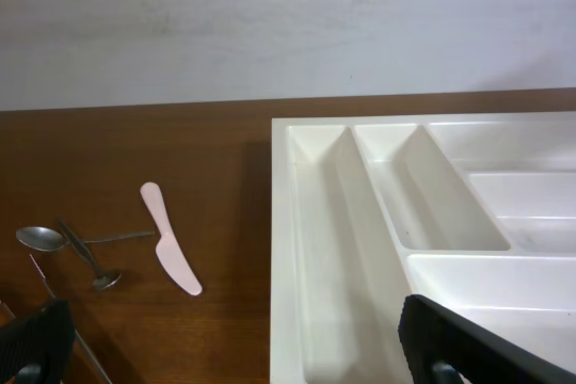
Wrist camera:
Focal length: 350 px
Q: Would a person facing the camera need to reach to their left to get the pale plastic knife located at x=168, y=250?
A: No.
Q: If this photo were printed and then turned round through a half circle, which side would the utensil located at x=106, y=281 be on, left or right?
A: Right.
